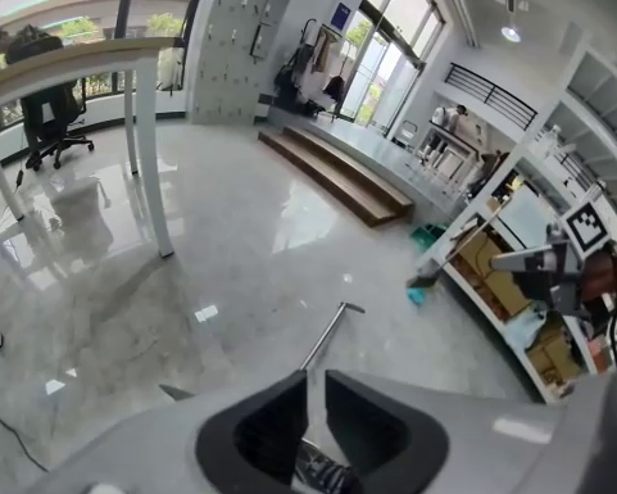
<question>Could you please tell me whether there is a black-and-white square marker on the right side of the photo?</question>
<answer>Yes, there is a black-and-white square marker on the right side.</answer>
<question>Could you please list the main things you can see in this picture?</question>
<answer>I can see a table, a black office chair, wooden-edged steps, hanging clothes, lockers, shelves, large windows and a dark gripper.</answer>
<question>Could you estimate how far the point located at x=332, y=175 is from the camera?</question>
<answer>5.5 ft</answer>
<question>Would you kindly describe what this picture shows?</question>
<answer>It shows a wide, fisheye-like view of a bright indoor room with a glossy grey floor, furniture around the sides and dark gripper fingers at the bottom.</answer>
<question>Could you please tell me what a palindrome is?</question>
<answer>A palindrome is a word or phrase that reads the same forwards and backwards, such as "level".</answer>
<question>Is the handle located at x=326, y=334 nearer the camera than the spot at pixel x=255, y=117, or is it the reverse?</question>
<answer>the handle located at x=326, y=334</answer>
